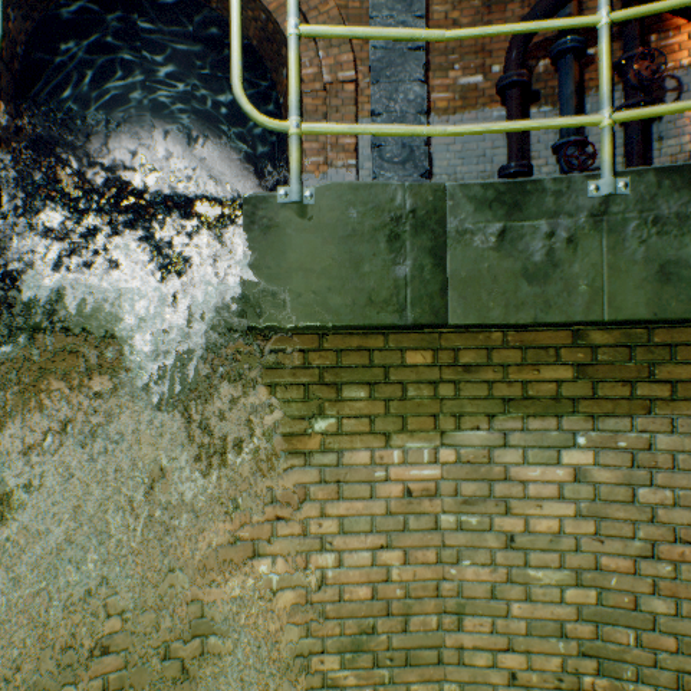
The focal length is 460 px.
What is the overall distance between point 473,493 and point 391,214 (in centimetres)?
154

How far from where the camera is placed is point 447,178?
566 cm

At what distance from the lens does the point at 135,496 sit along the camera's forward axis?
7.51 feet

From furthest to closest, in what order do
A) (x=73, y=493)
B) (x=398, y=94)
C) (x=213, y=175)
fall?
(x=213, y=175) → (x=398, y=94) → (x=73, y=493)

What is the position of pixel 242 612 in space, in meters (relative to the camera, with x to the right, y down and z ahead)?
(-0.54, 1.40, 2.39)

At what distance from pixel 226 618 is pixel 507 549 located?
153 centimetres

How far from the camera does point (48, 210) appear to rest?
30.5 ft

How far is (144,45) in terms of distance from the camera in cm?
799

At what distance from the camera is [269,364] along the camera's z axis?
2470 millimetres

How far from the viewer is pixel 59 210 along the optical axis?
10093 mm

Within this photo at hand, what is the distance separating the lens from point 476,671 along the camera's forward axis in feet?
8.03

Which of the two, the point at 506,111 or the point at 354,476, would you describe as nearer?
the point at 354,476

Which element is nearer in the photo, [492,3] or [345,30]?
[345,30]

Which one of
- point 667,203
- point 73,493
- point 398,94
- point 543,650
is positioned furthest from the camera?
point 398,94

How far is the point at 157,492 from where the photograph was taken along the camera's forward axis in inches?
91.1

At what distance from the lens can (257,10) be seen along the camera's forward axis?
5.90 metres

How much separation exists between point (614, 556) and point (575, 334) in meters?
1.18

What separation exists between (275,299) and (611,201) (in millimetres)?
1611

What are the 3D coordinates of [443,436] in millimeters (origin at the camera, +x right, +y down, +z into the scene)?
(543, 503, 2518)

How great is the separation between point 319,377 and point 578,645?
6.49 ft

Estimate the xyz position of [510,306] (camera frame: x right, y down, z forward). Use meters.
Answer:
(0.79, -0.18, 2.18)

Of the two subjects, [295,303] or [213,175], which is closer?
[295,303]

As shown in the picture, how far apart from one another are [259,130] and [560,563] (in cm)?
1009
